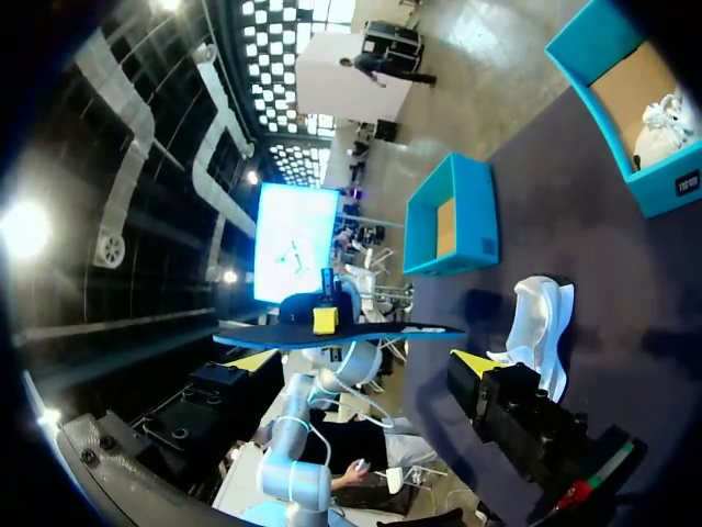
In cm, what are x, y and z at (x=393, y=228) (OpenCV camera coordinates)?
(53.0, -81.9, 453.6)

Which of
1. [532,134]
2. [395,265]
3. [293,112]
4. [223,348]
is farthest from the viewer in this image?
[223,348]

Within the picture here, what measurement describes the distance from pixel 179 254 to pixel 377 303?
16.012 feet

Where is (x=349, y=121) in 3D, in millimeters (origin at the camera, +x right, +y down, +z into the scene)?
(-532, -4592, 6072)

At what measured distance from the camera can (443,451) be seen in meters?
0.559

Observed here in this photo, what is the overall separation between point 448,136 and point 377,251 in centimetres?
285.1

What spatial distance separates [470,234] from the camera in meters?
0.516

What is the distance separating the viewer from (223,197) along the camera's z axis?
5.483 meters

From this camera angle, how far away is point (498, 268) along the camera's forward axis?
0.529 meters

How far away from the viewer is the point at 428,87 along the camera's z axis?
311.0 centimetres

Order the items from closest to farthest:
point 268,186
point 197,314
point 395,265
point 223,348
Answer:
point 268,186, point 395,265, point 197,314, point 223,348

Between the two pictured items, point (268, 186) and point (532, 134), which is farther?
point (268, 186)

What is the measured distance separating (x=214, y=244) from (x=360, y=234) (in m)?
4.254

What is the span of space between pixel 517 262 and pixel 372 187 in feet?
19.850

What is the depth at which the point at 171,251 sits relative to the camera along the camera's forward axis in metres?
3.986

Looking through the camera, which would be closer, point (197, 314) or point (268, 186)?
point (268, 186)

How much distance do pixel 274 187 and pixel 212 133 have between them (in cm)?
490.9

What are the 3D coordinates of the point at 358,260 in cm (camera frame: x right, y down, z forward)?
(-18.3, -20.3, 503.3)

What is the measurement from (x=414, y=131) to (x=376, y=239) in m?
2.475

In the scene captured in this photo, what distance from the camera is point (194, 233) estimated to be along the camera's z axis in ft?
15.416

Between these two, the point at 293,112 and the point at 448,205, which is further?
the point at 293,112

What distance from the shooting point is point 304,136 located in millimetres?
6541

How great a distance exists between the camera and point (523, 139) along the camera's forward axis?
42.0cm
